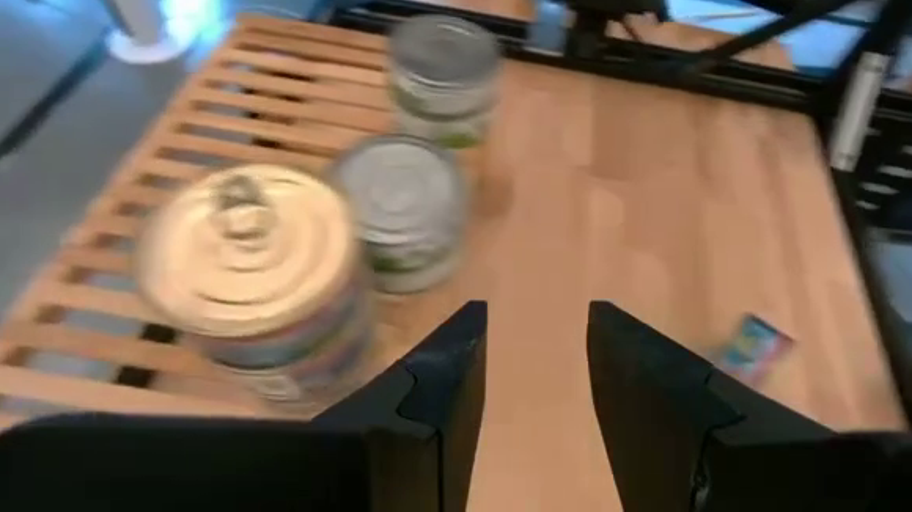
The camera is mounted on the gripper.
### Work out how far the gripper fingertips are from the blue-and-red labelled tin located at x=758, y=344. I need it in inches. A rough figure will do.
16

### Tell me the along-axis distance from the gripper's tips to the green-labelled tuna tin located at x=444, y=49. I need it in inches. A rough figure will do.
12

### Which way is the green-labelled tuna tin located at x=444, y=49 from the fingertips, left or right, and how far? I need it in inches. A rough figure will do.
left: 2

### Where is the green-labelled tuna tin located at x=444, y=49 vertically relative to where my hand is pointing, in the wrist camera image? I need it in inches. A rough figure will do.
up: 2

